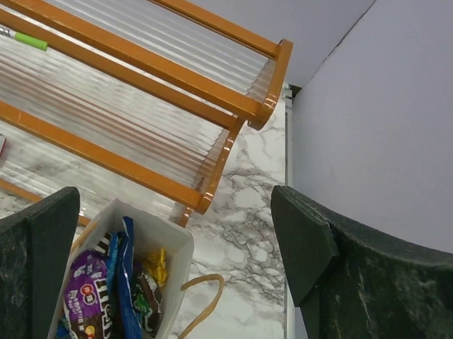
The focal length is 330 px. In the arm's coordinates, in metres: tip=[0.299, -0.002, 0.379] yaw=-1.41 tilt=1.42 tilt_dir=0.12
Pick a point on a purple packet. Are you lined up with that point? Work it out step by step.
Purple packet: pixel (86, 300)
Spot straight below the gripper: (132, 270)
Gap right in the picture ≈ -0.039 m
Gap up in the picture ≈ -0.027 m
Picture right, in the arm's axes = (cos(yaw), sin(yaw)) = (cos(-1.41), sin(-1.41)) = (0.160, -0.987)
Picture up, in the arm's axes = (-sin(yaw), cos(yaw)) = (0.987, 0.160)
Move = gap right × picture right + gap up × picture up = -0.039 × (0.160, -0.987) + (-0.027) × (0.987, 0.160) = (-0.033, 0.034) m
Target = tip + move = (0.299, -0.002) + (-0.033, 0.034) = (0.266, 0.032) m
Length of the move = √((-0.033)² + 0.034²) = 0.047 m
Lined up (within 0.02 m)? 0.047 ≥ 0.02, so no
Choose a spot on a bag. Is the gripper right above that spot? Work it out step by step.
Bag: pixel (156, 233)
Spot straight below the gripper: (132, 270)
Gap right in the picture ≈ 0.025 m
Gap up in the picture ≈ 0.043 m
Picture right, in the arm's axes = (cos(yaw), sin(yaw)) = (cos(-1.41), sin(-1.41)) = (0.160, -0.987)
Picture up, in the arm's axes = (-sin(yaw), cos(yaw)) = (0.987, 0.160)
Move = gap right × picture right + gap up × picture up = 0.025 × (0.160, -0.987) + 0.043 × (0.987, 0.160) = (0.046, -0.018) m
Target = tip + move = (0.299, -0.002) + (0.046, -0.018) = (0.345, -0.020) m
Length of the move = √(0.046² + (-0.018)²) = 0.049 m
Lined up (within 0.02 m)? 0.049 ≥ 0.02, so no
